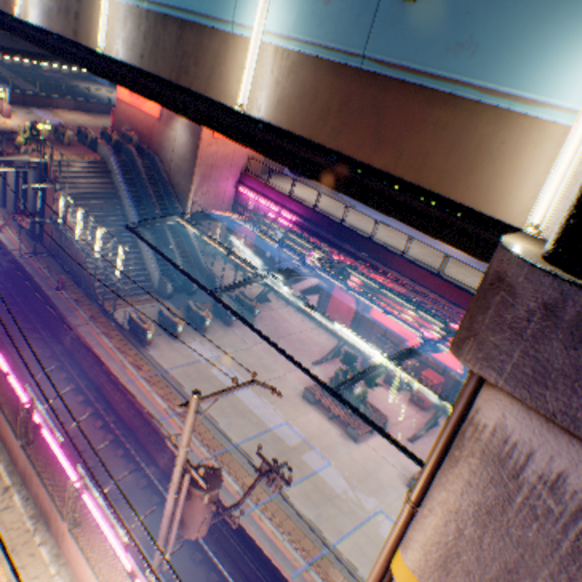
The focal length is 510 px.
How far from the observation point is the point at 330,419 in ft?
88.2

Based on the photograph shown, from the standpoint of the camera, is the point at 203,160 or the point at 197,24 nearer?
the point at 197,24

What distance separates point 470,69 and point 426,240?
113 feet

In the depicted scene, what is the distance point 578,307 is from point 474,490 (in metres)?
2.35

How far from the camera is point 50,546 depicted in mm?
10661

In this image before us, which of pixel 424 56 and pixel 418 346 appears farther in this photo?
pixel 418 346

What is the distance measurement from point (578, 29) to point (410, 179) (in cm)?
227

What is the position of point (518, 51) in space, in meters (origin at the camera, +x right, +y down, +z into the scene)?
(2.39, -2.52, 5.44)

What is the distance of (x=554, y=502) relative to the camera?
5147 millimetres

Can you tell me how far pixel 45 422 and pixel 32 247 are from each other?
79.5ft

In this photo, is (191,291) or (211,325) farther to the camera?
(191,291)

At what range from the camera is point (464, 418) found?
623 centimetres

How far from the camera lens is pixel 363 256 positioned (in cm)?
3225

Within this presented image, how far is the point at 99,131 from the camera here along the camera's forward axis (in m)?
43.2

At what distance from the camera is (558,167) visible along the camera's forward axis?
525cm

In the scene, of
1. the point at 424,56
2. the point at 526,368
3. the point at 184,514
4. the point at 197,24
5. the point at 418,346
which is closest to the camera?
the point at 526,368

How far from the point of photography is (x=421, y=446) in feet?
88.4

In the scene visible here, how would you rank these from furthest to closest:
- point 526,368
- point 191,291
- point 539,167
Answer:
point 191,291, point 539,167, point 526,368

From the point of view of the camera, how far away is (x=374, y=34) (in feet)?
21.5

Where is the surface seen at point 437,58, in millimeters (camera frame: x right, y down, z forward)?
(1711, -2741, 6044)

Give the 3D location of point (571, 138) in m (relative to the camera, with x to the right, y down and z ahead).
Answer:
(2.79, -1.53, 5.20)

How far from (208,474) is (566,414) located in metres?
9.11

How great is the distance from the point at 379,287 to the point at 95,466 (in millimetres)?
16138
